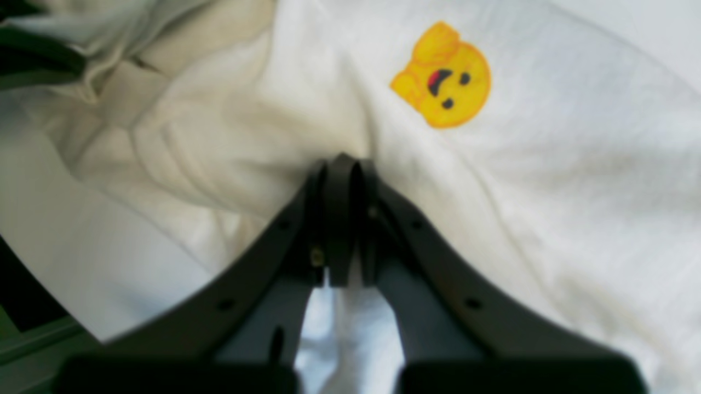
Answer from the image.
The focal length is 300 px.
The estimated depth of point <205, 22> from the camera is 5 inches.
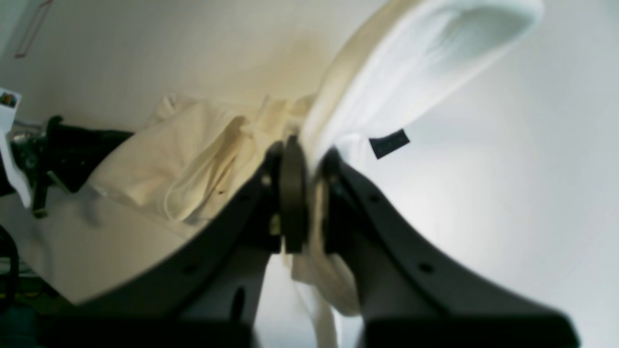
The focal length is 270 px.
The estimated depth of point <82, 21> from the camera is 18 inches.
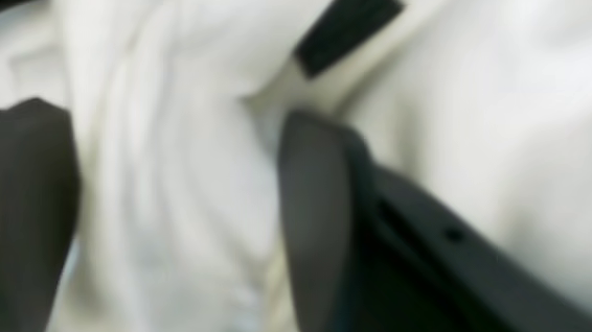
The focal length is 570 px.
The estimated depth of point <394, 99> from the camera is 6 inches.
